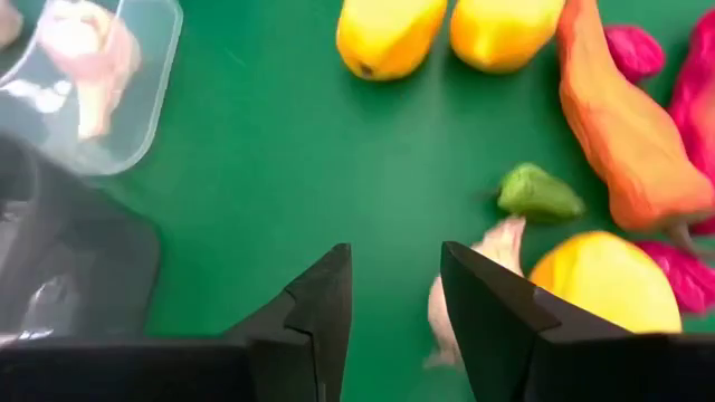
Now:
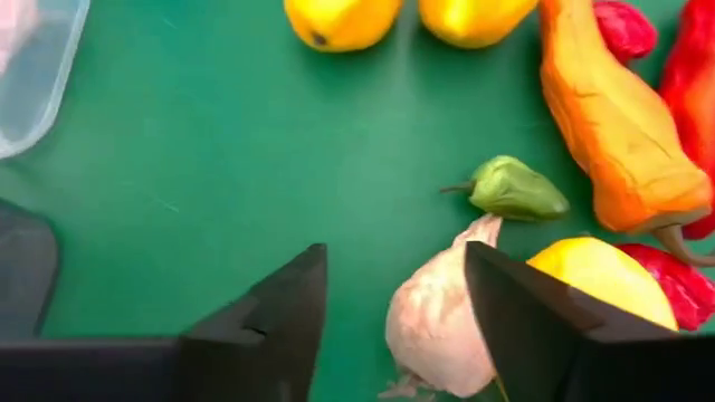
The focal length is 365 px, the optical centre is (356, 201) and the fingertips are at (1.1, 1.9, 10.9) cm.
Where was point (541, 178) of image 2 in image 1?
[560, 183]
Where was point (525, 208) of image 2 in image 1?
[547, 209]
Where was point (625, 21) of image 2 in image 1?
[635, 45]
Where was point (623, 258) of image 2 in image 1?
[632, 251]
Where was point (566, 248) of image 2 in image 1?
[581, 243]
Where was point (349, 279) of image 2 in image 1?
[393, 272]
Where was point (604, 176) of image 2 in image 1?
[617, 181]
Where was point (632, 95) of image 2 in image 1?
[640, 109]
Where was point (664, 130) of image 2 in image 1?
[669, 139]
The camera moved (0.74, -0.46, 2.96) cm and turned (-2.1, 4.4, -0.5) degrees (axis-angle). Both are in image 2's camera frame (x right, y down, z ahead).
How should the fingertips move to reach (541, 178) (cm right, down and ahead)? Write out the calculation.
Match in image 1: (560, 183)
Lens distortion: small
Without the rotation = (560, 183) rotated by (2.1, -4.4, 0.5) degrees = (525, 172)
Parallax in x = 525 - 541 = -16 px
Pixels from centre = 525 - 356 = 169 px
Depth = (focal length × move right - pixels from centre × move ahead) / parallax = (365 × 0.74 - 169 × 2.96) / (-16) = (270.1 - 500.24) / (-16) = -230.14 / (-16) = 14.4 cm
Right of the camera = (x - centre x) × depth / focal length = (541 - 356) × 14.4 / 365 = 7.3 cm
Down from the camera = (y - centre y) × depth / focal length = (178 - 201) × 14.4 / 365 = -0.9 cm
Offset = (right, down, depth) - fingertips = (7.3, -0.9, 14.4) - (1.1, 1.9, 10.9) = (6.2, -2.8, 3.5) cm
If I closed now, would that point be between the fingertips? no
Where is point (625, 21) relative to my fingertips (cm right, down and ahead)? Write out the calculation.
Match in image 1: (635, 45)
Lens distortion: small
Without the rotation = (635, 45) rotated by (2.1, -4.4, 0.5) degrees = (598, 40)
Parallax in x = 598 - 625 = -27 px
Pixels from centre = 598 - 356 = 242 px
Depth = (focal length × move right - pixels from centre × move ahead) / parallax = (365 × 0.74 - 242 × 2.96) / (-27) = (270.1 - 716.32) / (-27) = -446.22 / (-27) = 16.5 cm
Right of the camera ≈ 12.3 cm
Down from the camera ≈ -8.2 cm
Offset = (right, down, depth) - fingertips = (12.3, -8.2, 16.5) - (1.1, 1.9, 10.9) = (11.2, -10.1, 5.6) cm
If I closed now, would that point be between the fingertips? no
